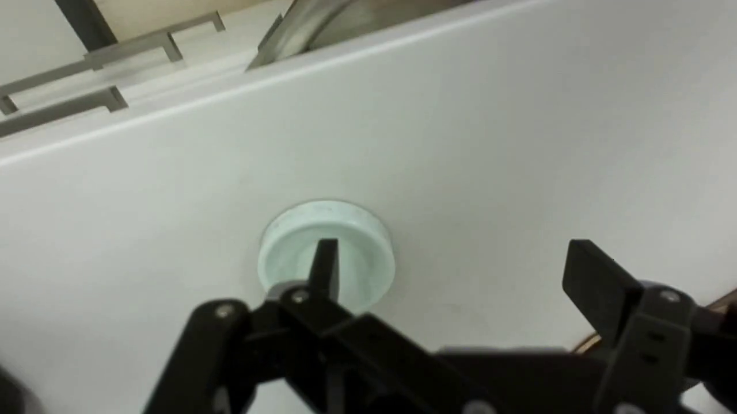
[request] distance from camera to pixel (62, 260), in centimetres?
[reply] 31.0cm.
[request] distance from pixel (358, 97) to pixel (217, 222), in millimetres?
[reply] 135mm.
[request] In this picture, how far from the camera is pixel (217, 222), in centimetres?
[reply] 30.2cm.
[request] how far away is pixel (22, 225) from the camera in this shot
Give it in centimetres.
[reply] 29.0cm.
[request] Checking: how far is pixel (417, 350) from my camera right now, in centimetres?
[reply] 8.8cm.
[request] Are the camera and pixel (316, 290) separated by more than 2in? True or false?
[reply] True.
